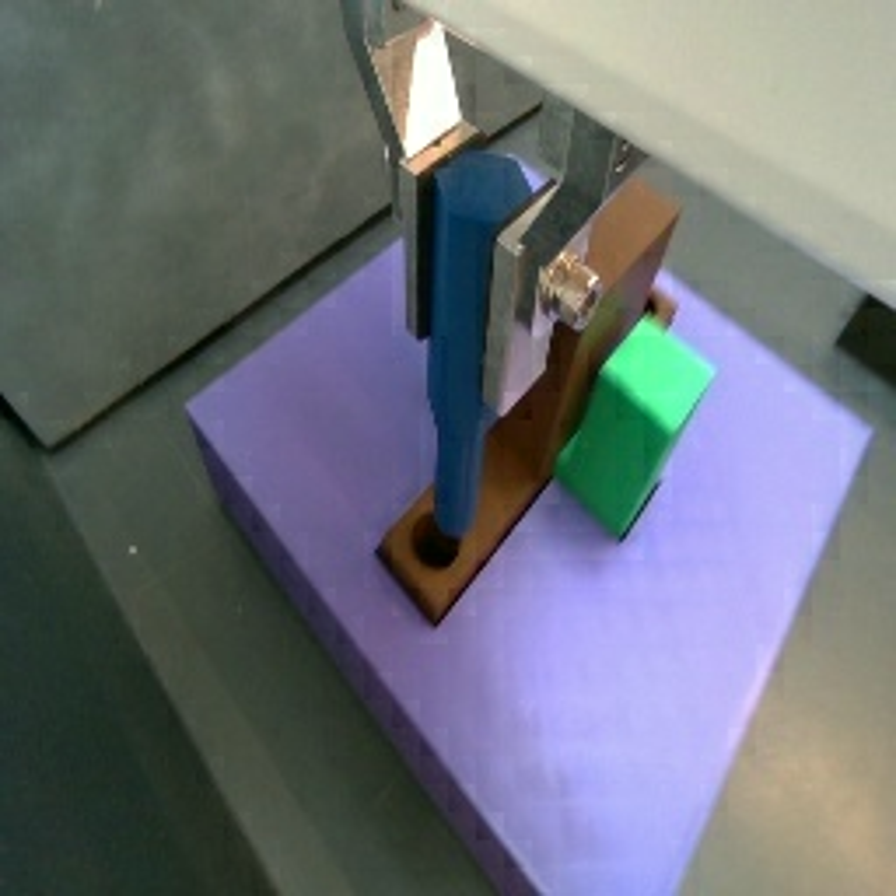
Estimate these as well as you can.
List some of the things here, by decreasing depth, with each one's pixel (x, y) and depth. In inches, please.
1. purple block: [579, 715]; 7.6 in
2. green block: [645, 393]; 7.4 in
3. brown bracket: [631, 232]; 7.4 in

